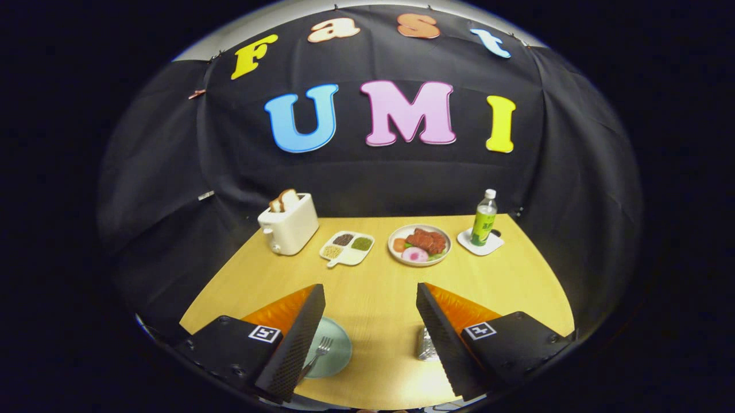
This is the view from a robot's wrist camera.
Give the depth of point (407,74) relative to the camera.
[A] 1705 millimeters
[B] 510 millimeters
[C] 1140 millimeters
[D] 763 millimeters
B
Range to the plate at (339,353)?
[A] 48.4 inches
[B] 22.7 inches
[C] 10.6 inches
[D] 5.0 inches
C
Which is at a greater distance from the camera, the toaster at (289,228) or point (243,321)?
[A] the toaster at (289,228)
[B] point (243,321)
A
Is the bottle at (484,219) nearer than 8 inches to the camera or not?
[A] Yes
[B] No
B
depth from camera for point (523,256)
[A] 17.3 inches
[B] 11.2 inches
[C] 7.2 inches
A
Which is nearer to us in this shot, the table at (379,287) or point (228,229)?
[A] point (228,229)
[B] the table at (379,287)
B
